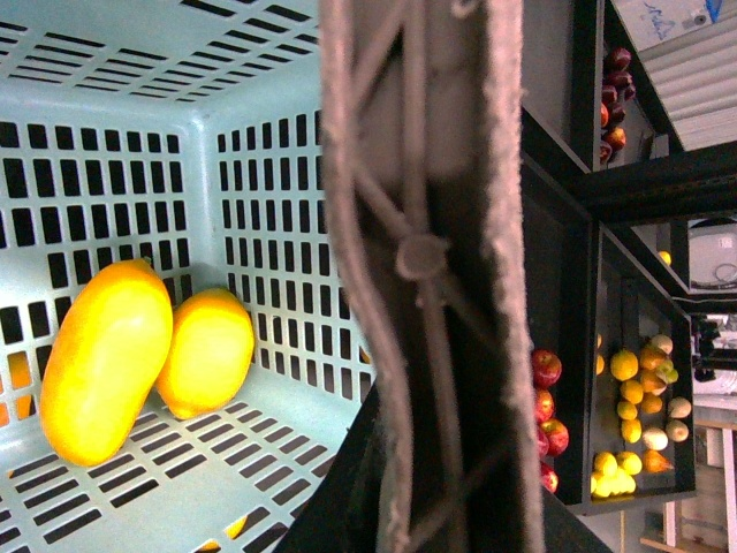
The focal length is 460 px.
At what distance from the camera does the mango at 107,361 appear? Measure in centimeters. Just the number. 24.7
Which is further into the scene, the point at 118,281 or the lemon at 209,351? lemon at 209,351
Depth ordering question: the point at 204,254 in front of the point at 154,312 relative to the camera? no
